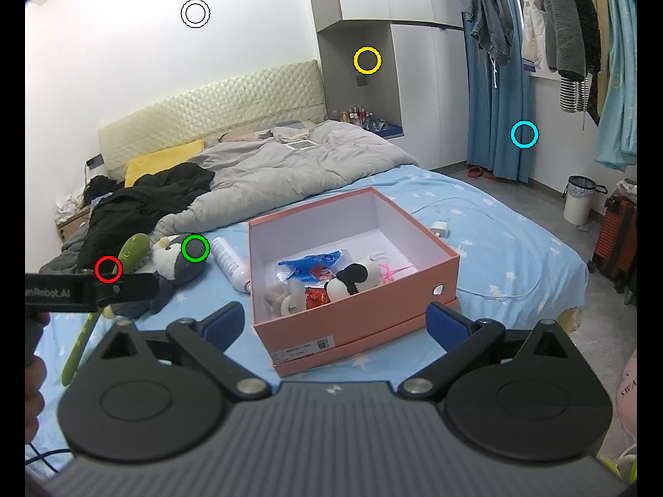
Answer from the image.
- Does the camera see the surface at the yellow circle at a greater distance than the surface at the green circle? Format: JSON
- {"result": true}
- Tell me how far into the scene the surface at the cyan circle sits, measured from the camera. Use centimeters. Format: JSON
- {"result_cm": 173.6}
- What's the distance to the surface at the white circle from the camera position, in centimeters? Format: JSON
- {"result_cm": 142.3}
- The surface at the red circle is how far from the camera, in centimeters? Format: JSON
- {"result_cm": 68.6}
